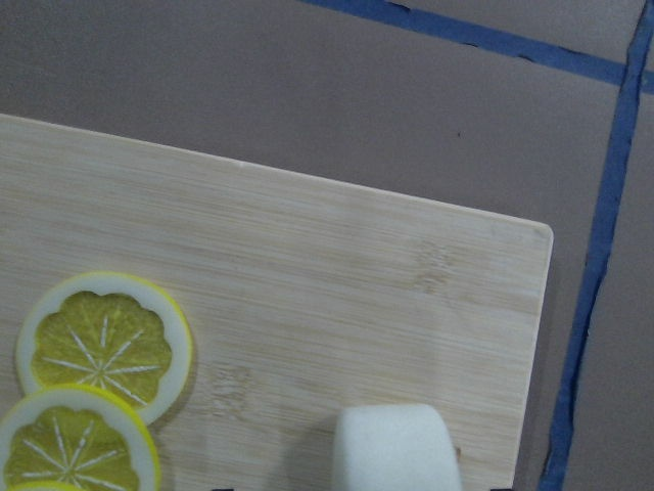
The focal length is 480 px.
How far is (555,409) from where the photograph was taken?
0.610 feet

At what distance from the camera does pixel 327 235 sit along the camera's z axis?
17.9 cm

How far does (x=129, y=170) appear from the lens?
0.175 meters

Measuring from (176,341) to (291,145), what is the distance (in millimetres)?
85

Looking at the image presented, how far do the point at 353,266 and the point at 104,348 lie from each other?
0.306 feet

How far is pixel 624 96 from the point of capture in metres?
0.197

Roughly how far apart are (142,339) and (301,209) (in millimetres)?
74

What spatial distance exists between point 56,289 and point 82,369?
0.029m

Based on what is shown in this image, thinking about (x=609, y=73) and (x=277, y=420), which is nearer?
(x=277, y=420)

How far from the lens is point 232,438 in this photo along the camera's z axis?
17.1 cm

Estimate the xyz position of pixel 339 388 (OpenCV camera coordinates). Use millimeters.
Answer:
(4, 51, 174)

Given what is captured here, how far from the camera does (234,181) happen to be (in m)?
0.178

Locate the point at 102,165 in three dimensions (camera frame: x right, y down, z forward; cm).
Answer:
(-8.2, -3.0, 17.4)

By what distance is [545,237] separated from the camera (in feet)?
0.596

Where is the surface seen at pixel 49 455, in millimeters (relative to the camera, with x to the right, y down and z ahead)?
(-95, 71, 162)

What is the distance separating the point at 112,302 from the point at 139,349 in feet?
0.063

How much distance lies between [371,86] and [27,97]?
0.440 ft

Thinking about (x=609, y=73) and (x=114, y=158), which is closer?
(x=114, y=158)

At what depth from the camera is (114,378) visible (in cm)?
16.7

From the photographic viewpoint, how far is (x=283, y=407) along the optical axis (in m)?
0.173
